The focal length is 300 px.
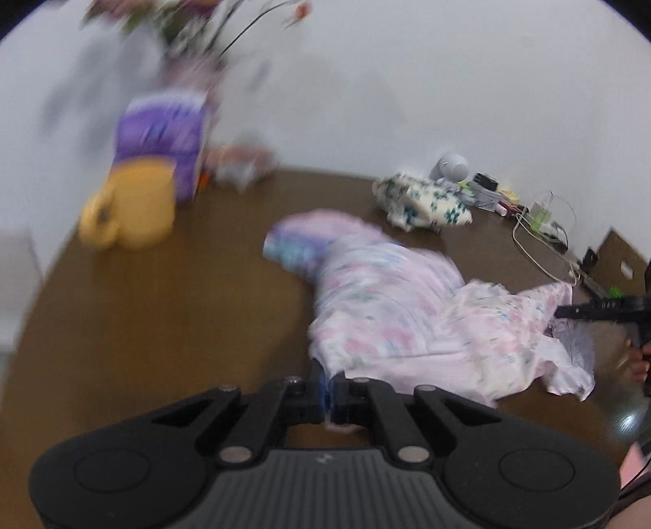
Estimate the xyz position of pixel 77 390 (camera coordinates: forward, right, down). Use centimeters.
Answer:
(16.9, -19.8, 7.6)

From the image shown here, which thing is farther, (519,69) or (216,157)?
(519,69)

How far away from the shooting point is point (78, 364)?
7.31 inches

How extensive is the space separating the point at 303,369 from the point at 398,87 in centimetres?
69.0

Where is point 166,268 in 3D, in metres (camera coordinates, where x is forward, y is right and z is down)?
(0.301, -0.178, -0.029)

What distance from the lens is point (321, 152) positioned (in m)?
0.664

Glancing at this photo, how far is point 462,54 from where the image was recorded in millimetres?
550

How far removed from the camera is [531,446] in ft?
0.178

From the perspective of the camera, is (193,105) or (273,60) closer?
(193,105)

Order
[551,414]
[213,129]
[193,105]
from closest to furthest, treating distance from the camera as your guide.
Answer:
1. [551,414]
2. [193,105]
3. [213,129]

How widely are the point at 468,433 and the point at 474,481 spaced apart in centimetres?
1.8

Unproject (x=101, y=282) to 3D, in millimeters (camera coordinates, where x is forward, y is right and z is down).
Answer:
(260, -243, -14)

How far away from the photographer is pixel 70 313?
0.716ft

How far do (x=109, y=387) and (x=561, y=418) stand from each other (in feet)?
1.494

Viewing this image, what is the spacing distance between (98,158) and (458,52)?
917 millimetres

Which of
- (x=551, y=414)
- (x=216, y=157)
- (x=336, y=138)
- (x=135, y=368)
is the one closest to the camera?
(x=135, y=368)

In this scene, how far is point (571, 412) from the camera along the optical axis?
264 millimetres

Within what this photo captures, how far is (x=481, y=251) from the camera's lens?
0.546m

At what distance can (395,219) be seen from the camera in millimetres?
506

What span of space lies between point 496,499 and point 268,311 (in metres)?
0.266

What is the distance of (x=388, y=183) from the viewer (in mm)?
523

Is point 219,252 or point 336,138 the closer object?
point 219,252

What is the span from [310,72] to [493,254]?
1.806ft
